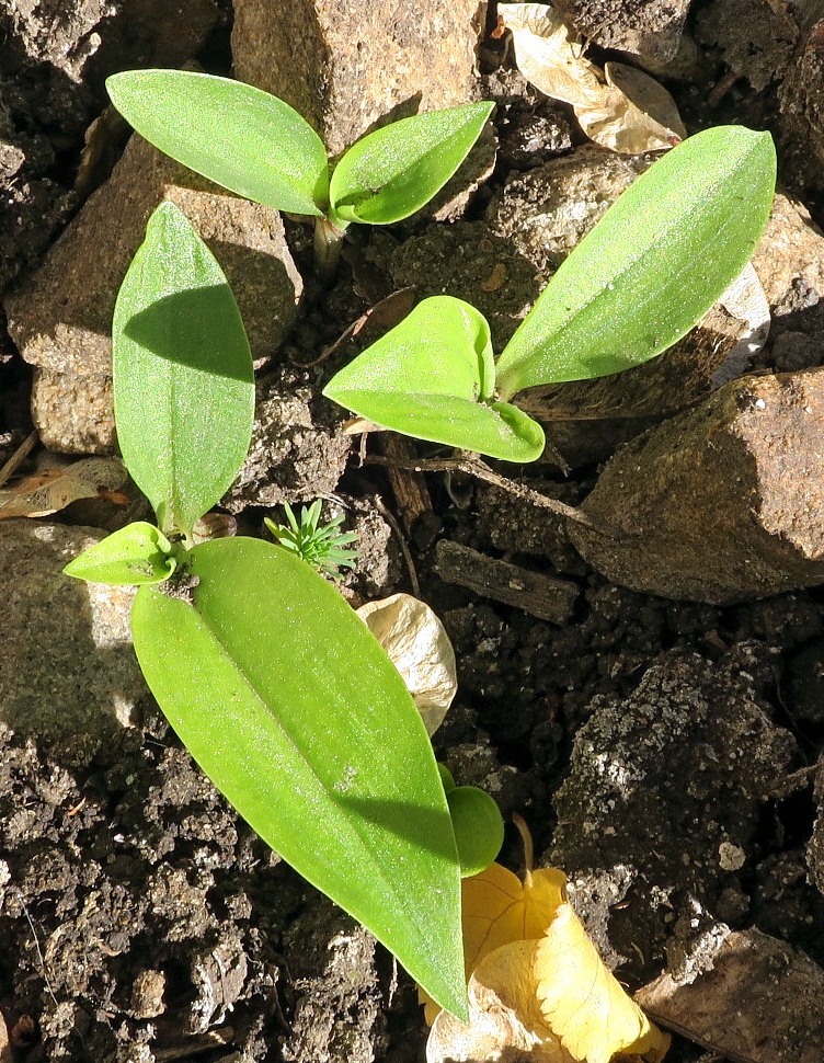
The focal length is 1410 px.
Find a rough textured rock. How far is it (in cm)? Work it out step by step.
Location: (666, 797)
Opposite edges: (611, 941), (717, 665)
Apparent size = sqrt((717 - 611)**2 + (941 - 665)**2) = 296 px
Physical size ~ 4.6 cm
Depth = focal length * physical size / apparent size = 1410 * 4.6 / 296 = 21.9 cm
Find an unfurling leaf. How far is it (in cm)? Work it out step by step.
Location: (403, 164)
Opposite edges: (333, 210), (493, 105)
Apparent size = sqrt((493 - 333)**2 + (210 - 105)**2) = 191 px
Physical size ~ 3.0 cm
Depth = focal length * physical size / apparent size = 1410 * 3.0 / 191 = 22.1 cm
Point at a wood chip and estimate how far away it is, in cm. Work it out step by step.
Location: (506, 582)
Opposite edges: (437, 556), (572, 607)
Apparent size = sqrt((572 - 437)**2 + (607 - 556)**2) = 144 px
Physical size ~ 2.4 cm
Depth = focal length * physical size / apparent size = 1410 * 2.4 / 144 = 23.5 cm
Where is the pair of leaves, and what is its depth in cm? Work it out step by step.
Location: (264, 630)
Opposite edges: (127, 274), (461, 1014)
Apparent size = sqrt((461 - 127)**2 + (1014 - 274)**2) = 812 px
Physical size ~ 11.7 cm
Depth = focal length * physical size / apparent size = 1410 * 11.7 / 812 = 20.3 cm
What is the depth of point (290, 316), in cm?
24.0
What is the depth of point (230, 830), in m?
0.221
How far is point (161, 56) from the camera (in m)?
0.251
